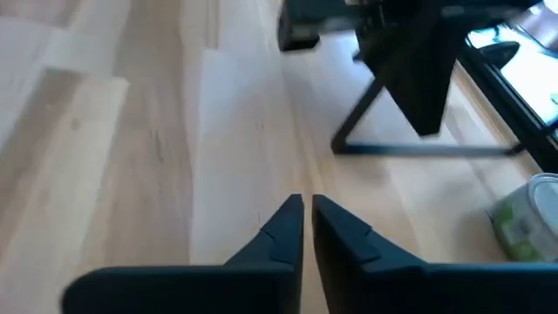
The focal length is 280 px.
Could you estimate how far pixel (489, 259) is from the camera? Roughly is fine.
7 in.

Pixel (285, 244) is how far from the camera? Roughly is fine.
3 in.

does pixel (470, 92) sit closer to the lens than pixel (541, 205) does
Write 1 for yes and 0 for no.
0

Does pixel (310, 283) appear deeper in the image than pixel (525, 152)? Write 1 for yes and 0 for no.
0

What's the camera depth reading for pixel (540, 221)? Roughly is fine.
7 in.

